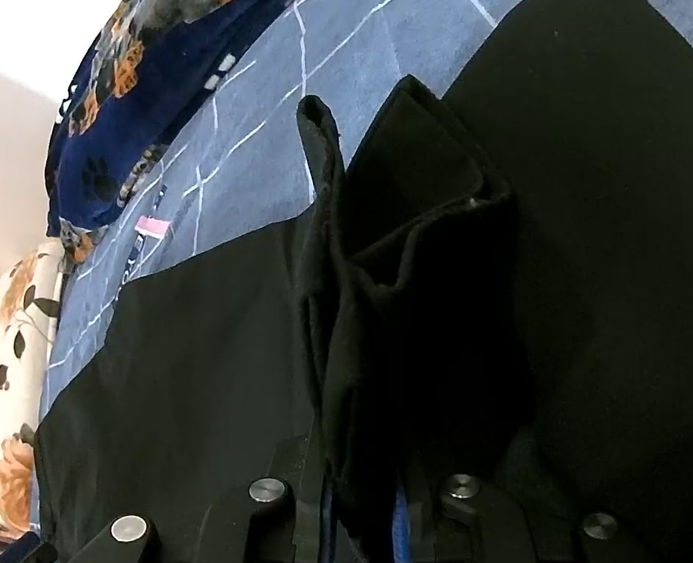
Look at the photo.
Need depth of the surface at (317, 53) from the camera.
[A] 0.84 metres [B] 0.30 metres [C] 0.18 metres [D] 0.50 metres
B
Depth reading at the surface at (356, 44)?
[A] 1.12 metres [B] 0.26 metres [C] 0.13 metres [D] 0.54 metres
B
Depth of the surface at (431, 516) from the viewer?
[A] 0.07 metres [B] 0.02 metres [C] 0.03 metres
A
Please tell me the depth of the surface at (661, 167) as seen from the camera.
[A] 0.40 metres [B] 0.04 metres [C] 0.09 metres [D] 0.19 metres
C
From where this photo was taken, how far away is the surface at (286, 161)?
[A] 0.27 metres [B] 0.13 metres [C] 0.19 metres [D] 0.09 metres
A
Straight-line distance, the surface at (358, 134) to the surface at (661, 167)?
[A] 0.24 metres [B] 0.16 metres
B
